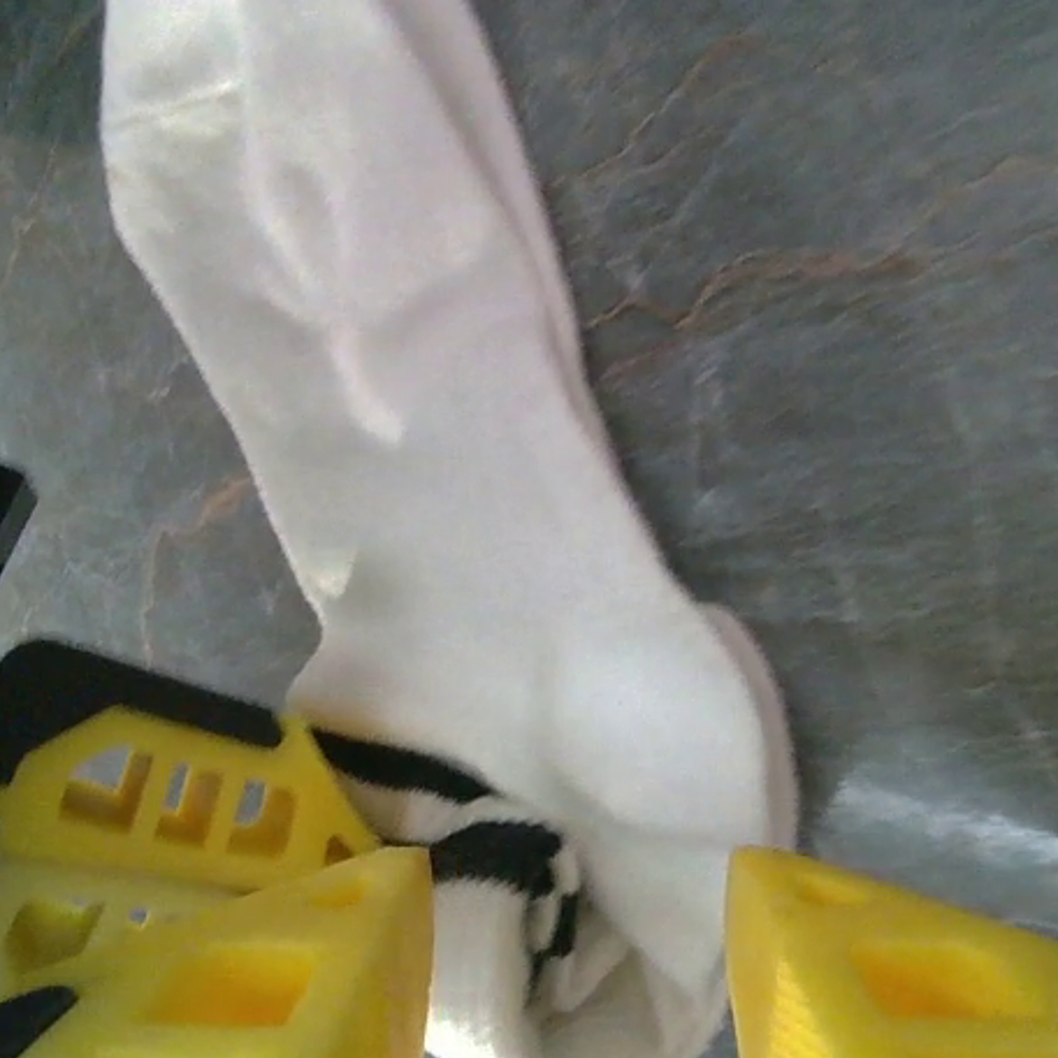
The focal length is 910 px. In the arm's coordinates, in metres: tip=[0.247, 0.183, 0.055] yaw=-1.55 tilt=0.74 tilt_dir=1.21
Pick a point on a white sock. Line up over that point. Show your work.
White sock: pixel (328, 214)
Going straight down, the gripper lands at: (726, 792)
Error right in the picture: about -0.075 m
Error up in the picture: about 0.077 m
Picture right, in the arm's axes = (cos(yaw), sin(yaw)) = (cos(-1.55), sin(-1.55)) = (0.021, -1.000)
Picture up, in the arm's axes = (-sin(yaw), cos(yaw)) = (1.000, 0.021)
Move = error right * picture right + error up * picture up = -0.075 * (0.021, -1.000) + 0.077 * (1.000, 0.021) = (0.075, 0.077) m
Target = tip + move = (0.247, 0.183) + (0.075, 0.077) = (0.322, 0.260) m
Distance to move = sqrt(0.075^2 + 0.077^2) = 0.107 m
Lined up already (within 0.02 m)? 0.107 >= 0.02, so no
